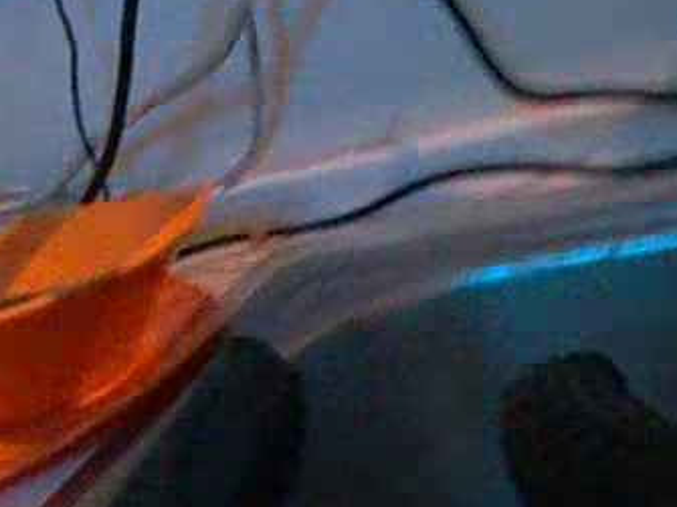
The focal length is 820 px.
Quick one: depth of the point at x=17, y=73? Round it. Answer: 0.50 metres
From the camera, how far is the point at x=79, y=370? Round it. Answer: 0.33 metres
The point at x=560, y=106 is how far from the camera? Round it. Answer: 0.40 metres
What's the camera's distance to the point at x=13, y=108? Round it. Answer: 0.52 metres
Which sits closer to the camera, the point at x=275, y=17 or the point at x=148, y=386, in this frame? Answer: the point at x=148, y=386
Is the point at x=3, y=136 more distant from the camera than 0.4 metres? Answer yes or no. Answer: yes
Between the point at x=79, y=370 and the point at x=560, y=106, what's the distance? Round it. Answer: 0.25 metres
